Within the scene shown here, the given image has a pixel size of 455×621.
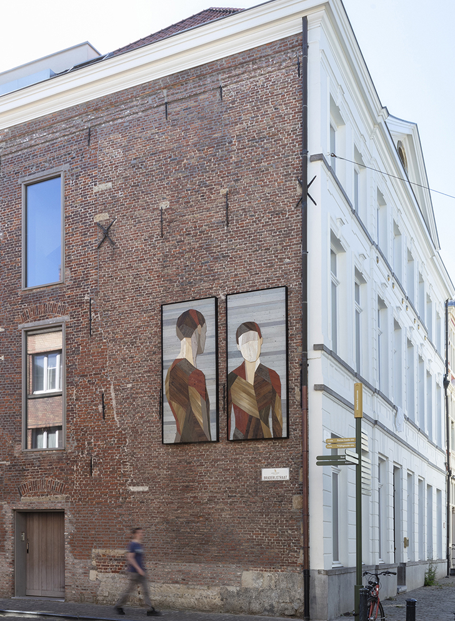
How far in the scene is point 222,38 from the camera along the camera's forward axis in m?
16.6

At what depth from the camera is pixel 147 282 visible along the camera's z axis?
17.0 metres

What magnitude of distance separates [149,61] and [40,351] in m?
7.00

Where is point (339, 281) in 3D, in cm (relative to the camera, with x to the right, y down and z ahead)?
(252, -64, 1780)

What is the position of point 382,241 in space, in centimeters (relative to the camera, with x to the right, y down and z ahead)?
(448, -199, 2304)

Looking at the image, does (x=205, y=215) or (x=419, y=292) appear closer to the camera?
(x=205, y=215)

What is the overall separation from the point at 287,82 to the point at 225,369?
5896 mm

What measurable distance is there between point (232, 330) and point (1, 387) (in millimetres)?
6376

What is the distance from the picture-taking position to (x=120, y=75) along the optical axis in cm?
1800

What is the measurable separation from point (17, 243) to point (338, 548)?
33.7 ft

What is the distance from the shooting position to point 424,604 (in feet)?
61.9

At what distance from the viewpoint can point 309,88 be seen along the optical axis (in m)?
15.9

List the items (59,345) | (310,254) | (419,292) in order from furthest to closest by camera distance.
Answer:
(419,292) → (59,345) → (310,254)

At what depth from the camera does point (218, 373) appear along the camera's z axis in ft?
51.7

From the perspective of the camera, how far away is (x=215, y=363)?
15.8 metres

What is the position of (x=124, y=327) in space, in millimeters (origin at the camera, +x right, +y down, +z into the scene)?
(-2249, 367, 17149)

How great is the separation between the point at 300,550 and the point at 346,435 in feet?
10.9

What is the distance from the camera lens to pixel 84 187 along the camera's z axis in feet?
60.0

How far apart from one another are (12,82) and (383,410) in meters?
16.0

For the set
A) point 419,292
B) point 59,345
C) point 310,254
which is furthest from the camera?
point 419,292

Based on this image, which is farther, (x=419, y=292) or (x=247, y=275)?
(x=419, y=292)

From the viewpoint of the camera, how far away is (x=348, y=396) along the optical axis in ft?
56.8
